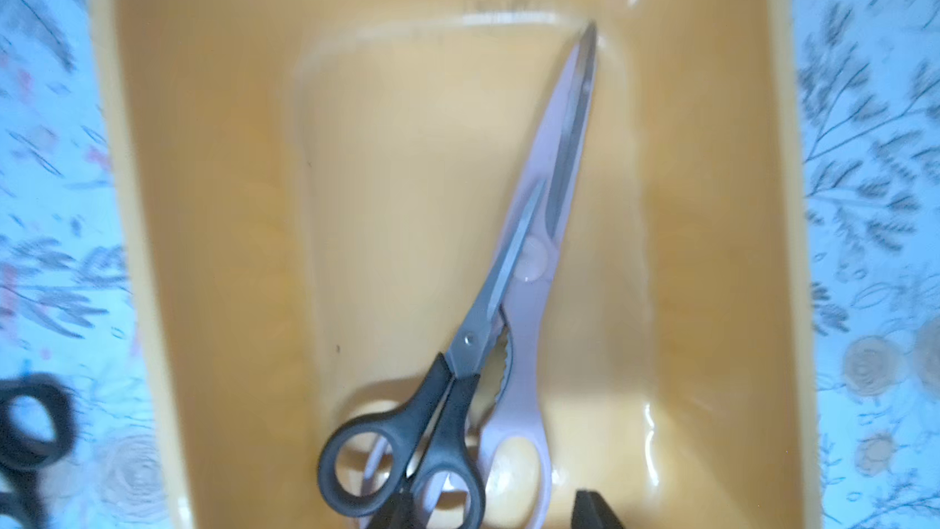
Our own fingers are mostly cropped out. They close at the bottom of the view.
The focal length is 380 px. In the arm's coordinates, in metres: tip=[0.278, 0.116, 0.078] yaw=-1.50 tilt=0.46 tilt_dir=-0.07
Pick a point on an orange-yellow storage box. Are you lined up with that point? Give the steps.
Orange-yellow storage box: at (137, 253)
Going straight down, the gripper lands at: (486, 434)
Error right in the picture: about -0.082 m
Error up in the picture: about 0.060 m
Picture right, in the arm's axes = (cos(yaw), sin(yaw)) = (cos(-1.50), sin(-1.50)) = (0.071, -0.997)
Picture up, in the arm's axes = (-sin(yaw), cos(yaw)) = (0.997, 0.071)
Move = error right * picture right + error up * picture up = -0.082 * (0.071, -0.997) + 0.060 * (0.997, 0.071) = (0.054, 0.086) m
Target = tip + move = (0.278, 0.116) + (0.054, 0.086) = (0.332, 0.202) m
Length of the move = sqrt(0.054^2 + 0.086^2) = 0.102 m
Lined up (within 0.02 m)? 0.102 >= 0.02, so no
